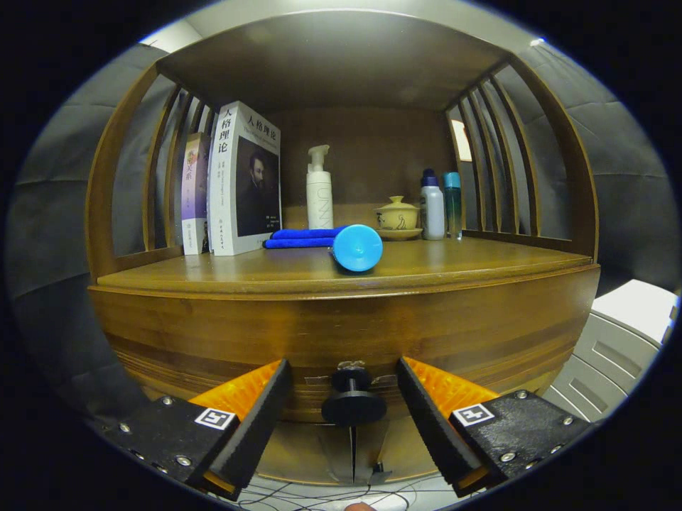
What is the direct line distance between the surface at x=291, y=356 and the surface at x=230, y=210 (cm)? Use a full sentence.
Measured point to point, the surface at x=291, y=356 and the surface at x=230, y=210 are 22.7 cm apart.

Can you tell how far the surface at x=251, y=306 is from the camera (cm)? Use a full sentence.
Measured from the camera, the surface at x=251, y=306 is 13.4 cm away.

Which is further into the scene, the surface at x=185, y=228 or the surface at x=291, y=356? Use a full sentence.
Of the surface at x=185, y=228 and the surface at x=291, y=356, the one farther from the camera is the surface at x=185, y=228.

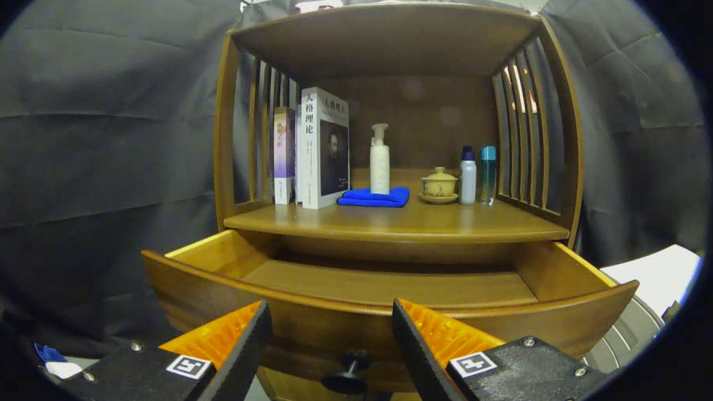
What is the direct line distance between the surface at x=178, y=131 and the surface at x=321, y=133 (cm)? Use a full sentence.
Measured point to point, the surface at x=178, y=131 and the surface at x=321, y=133 are 70.7 cm apart.

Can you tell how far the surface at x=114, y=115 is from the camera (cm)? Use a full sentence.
Measured from the camera, the surface at x=114, y=115 is 52.5 cm away.

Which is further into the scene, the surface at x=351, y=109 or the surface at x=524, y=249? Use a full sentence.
Of the surface at x=351, y=109 and the surface at x=524, y=249, the one farther from the camera is the surface at x=351, y=109.

